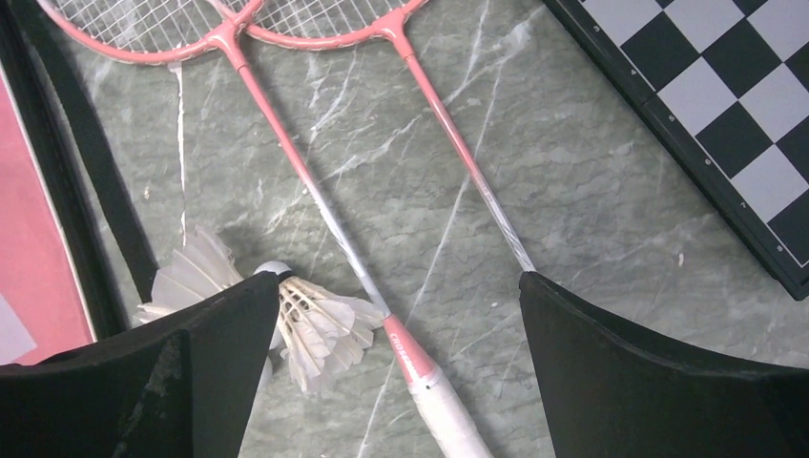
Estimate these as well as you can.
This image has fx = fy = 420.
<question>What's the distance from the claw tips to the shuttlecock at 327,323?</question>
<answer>0.093 m</answer>
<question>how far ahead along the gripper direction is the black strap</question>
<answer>0.153 m</answer>
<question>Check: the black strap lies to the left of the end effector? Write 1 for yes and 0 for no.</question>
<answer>1</answer>
